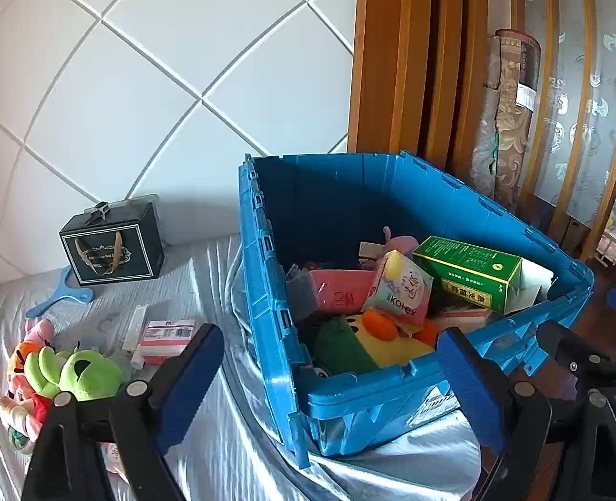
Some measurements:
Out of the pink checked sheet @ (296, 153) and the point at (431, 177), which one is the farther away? I don't see any pink checked sheet in this image.
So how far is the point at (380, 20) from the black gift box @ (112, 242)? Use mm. 916 mm
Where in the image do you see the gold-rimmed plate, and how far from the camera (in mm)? The camera can't see the gold-rimmed plate from here.
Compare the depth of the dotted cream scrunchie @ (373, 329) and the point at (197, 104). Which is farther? No dotted cream scrunchie in view, so I can't say.
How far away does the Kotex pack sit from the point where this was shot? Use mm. 316 mm
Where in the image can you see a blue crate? (277, 307)
